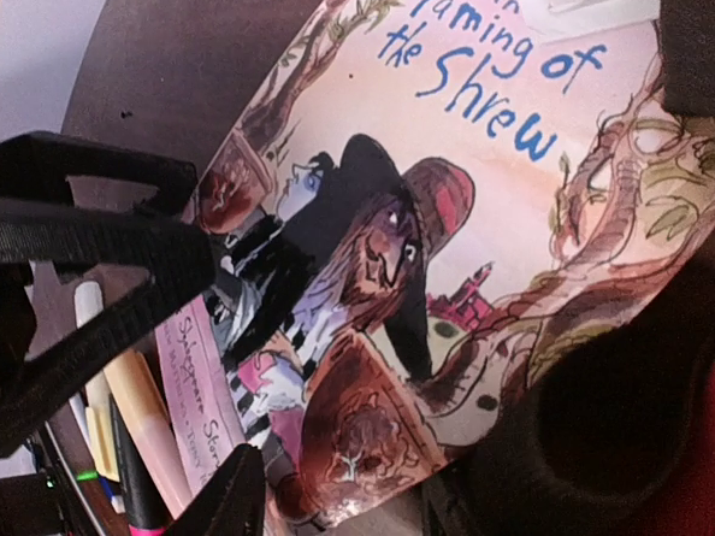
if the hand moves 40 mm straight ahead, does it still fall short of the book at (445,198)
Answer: No
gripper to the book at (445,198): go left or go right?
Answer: It's right for the book at (445,198).
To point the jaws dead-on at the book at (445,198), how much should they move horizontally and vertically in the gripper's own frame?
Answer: It's 22 mm right and 62 mm up in the gripper's frame.
